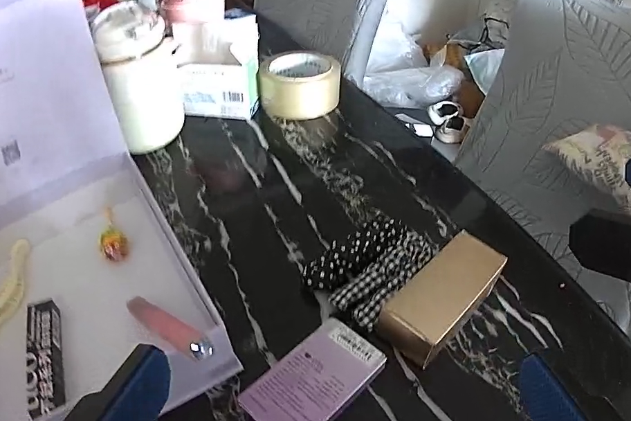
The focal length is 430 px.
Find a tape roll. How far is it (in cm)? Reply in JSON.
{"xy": [301, 83], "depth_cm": 47.4}
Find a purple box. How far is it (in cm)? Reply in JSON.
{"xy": [332, 364], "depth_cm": 26.7}
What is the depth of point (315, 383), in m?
0.26
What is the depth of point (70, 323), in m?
0.29
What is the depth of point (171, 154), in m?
0.45
